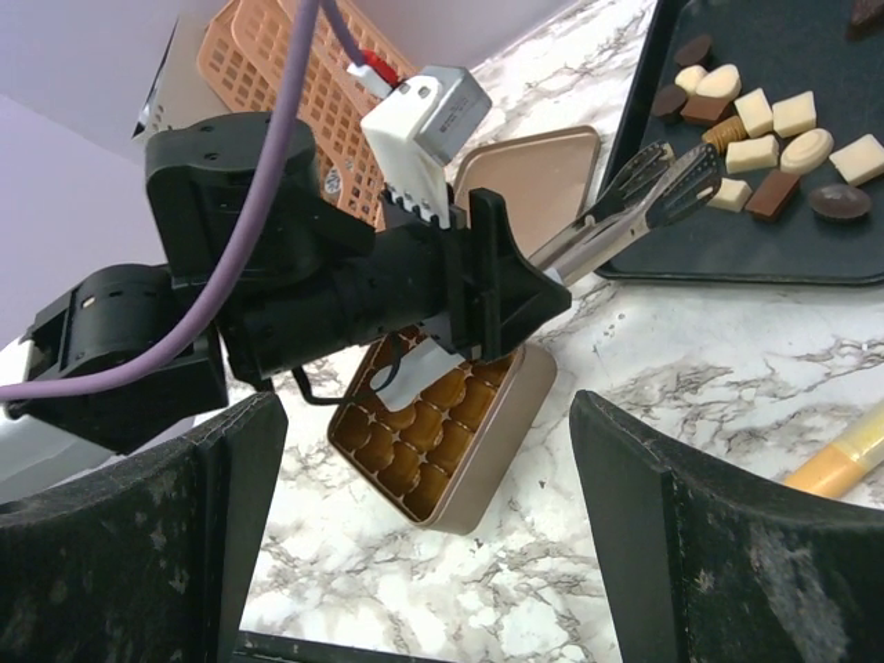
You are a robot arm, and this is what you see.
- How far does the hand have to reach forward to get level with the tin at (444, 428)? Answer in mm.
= 170
